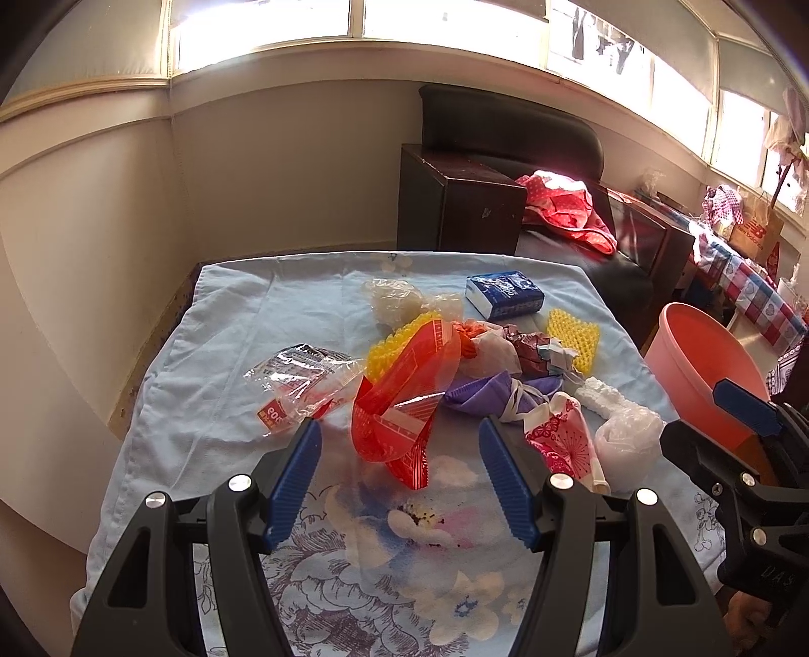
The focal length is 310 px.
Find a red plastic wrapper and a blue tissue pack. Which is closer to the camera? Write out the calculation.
Red plastic wrapper: at (392, 416), depth ≈ 15.2 cm
Blue tissue pack: at (501, 295), depth ≈ 30.7 cm
Comparison: 15.2 < 30.7
Answer: red plastic wrapper
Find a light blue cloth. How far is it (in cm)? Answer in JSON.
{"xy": [386, 569], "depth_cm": 14.3}
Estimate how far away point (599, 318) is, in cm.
32.4
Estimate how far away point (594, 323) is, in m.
0.32
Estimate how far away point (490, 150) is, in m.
0.94
